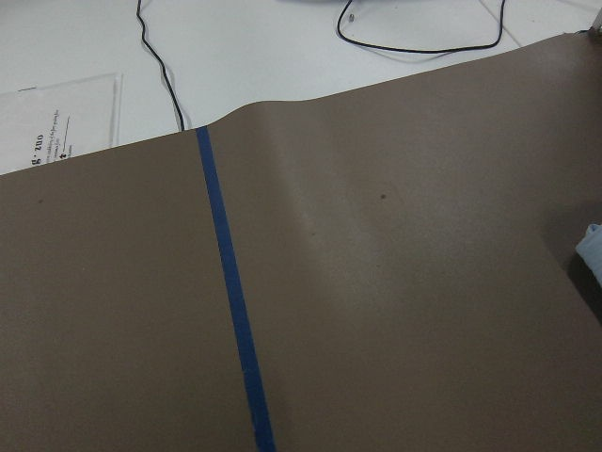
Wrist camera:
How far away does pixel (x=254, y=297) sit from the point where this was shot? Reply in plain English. About 28.7 cm from the camera.
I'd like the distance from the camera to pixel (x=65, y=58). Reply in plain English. It's roughly 60.8 cm from the lens.
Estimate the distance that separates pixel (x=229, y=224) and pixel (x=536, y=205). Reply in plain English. Best guess: 22.0 cm.
